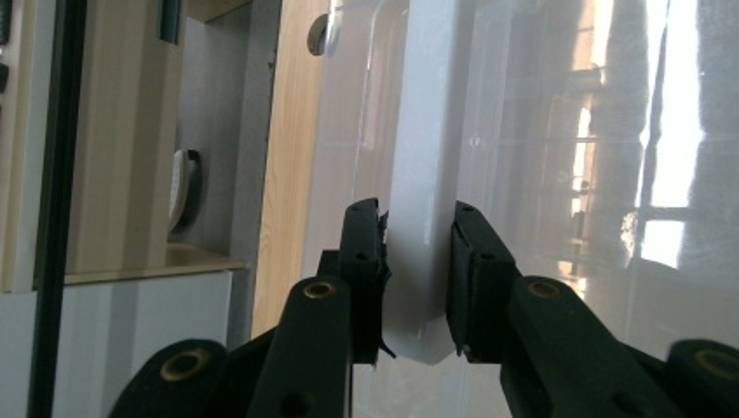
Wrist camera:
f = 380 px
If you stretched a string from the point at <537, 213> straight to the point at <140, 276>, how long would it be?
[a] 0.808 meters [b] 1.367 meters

[b] 1.367 meters

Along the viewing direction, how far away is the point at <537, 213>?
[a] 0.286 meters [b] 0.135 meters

[a] 0.286 meters

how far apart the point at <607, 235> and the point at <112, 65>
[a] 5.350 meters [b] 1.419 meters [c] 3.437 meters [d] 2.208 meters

[b] 1.419 meters

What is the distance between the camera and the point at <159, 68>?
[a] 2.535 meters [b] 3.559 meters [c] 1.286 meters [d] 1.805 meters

[c] 1.286 meters

